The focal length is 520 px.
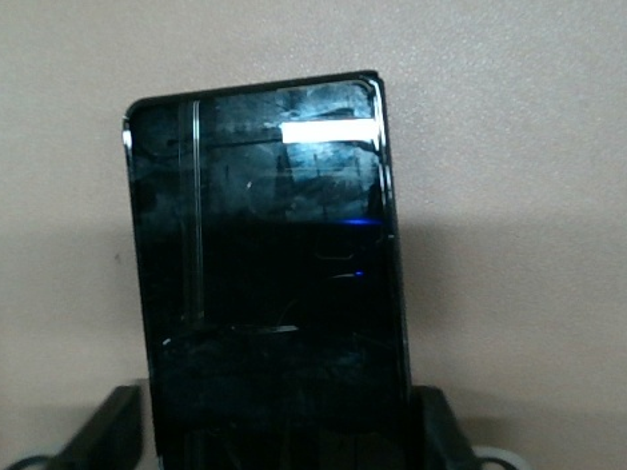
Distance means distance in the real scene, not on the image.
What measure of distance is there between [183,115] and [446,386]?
0.101 m

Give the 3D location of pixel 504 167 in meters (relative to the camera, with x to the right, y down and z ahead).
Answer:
(0.051, -0.018, 0.137)

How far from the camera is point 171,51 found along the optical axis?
14.2cm

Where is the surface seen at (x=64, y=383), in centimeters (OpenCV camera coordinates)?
(-7.5, 4.4, 15.6)

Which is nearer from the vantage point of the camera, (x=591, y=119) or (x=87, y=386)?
(x=591, y=119)

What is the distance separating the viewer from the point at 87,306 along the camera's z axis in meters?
0.153

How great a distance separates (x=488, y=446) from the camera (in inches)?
5.77

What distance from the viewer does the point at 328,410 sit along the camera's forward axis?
0.130 m

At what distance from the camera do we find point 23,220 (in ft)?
0.497

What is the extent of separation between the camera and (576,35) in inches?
5.20

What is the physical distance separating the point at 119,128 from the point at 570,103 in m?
0.124

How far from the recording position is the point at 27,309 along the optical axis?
155 millimetres

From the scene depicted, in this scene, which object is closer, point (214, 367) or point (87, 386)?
point (214, 367)

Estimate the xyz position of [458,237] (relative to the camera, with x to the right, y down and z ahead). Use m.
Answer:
(0.039, 0.000, 0.141)

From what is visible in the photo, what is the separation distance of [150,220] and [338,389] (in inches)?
2.49

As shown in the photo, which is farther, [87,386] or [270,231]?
[87,386]

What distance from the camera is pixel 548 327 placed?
0.463ft

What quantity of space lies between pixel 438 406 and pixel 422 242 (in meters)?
0.044

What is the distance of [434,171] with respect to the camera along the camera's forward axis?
0.457ft

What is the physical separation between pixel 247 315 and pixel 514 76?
0.093 meters

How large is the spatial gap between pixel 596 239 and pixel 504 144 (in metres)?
0.035
